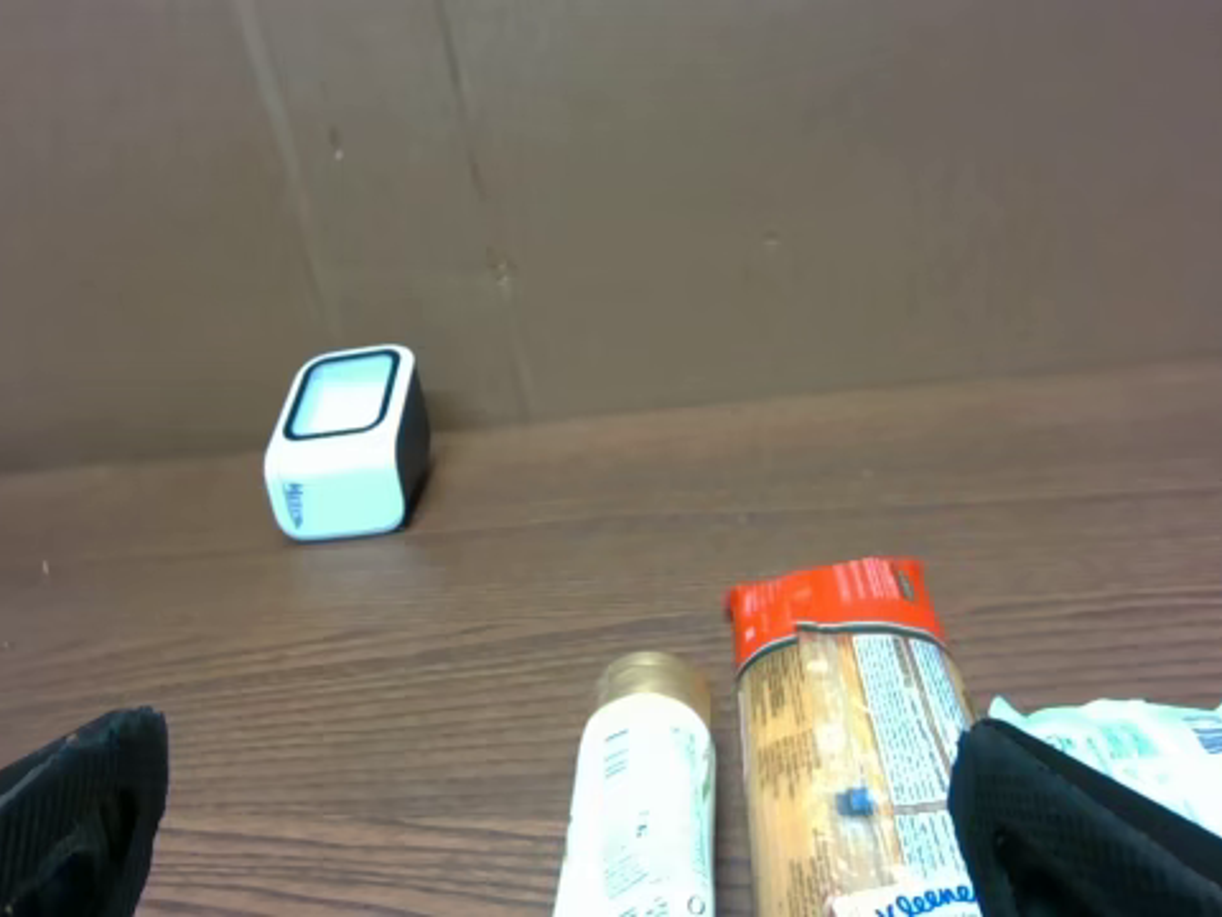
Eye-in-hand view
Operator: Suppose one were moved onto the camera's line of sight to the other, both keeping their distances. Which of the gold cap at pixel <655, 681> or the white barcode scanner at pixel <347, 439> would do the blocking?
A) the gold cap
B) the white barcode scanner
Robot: A)
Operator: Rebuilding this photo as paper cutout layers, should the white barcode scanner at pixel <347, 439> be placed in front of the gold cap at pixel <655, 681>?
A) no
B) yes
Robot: A)
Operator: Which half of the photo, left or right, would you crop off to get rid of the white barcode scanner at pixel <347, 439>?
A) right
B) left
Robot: B)
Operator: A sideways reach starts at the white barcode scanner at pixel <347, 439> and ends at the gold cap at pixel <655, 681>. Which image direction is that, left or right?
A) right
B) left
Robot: A)
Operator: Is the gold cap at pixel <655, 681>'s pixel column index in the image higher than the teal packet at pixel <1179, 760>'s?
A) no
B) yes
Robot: A)
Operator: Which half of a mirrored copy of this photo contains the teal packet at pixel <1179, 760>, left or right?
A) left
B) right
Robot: A)
